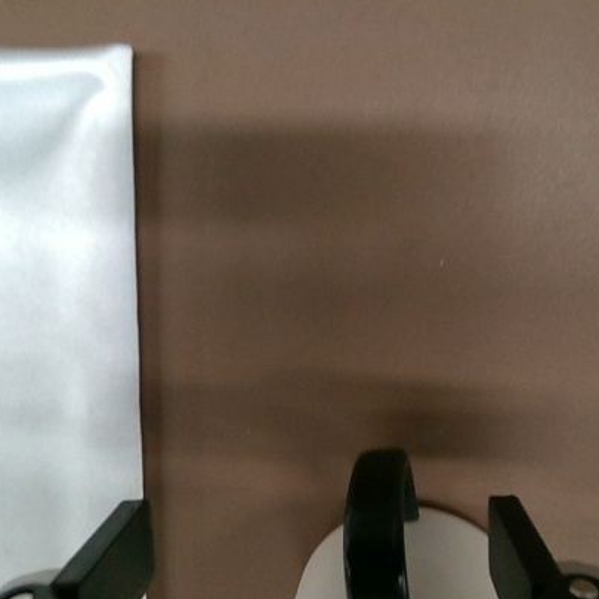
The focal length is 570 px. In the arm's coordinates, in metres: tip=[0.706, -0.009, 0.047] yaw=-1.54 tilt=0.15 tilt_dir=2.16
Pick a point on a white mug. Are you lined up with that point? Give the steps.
White mug: at (377, 577)
Going straight down, the gripper lands at: (350, 421)
Offset right in the picture ≈ 0.017 m
Offset up in the picture ≈ -0.010 m
Picture right, in the arm's axes = (cos(yaw), sin(yaw)) = (cos(-1.54), sin(-1.54)) = (0.031, -1.000)
Picture up, in the arm's axes = (-sin(yaw), cos(yaw)) = (1.000, 0.031)
Move = offset right × picture right + offset up × picture up = 0.017 × (0.031, -1.000) + (-0.010) × (1.000, 0.031) = (-0.009, -0.017) m
New position = tip + move = (0.706, -0.009) + (-0.009, -0.017) = (0.697, -0.026) m
Distance to move = √((-0.009)² + (-0.017)²) = 0.019 m
Lined up (within 0.02 m)? 0.019 < 0.02, so yes
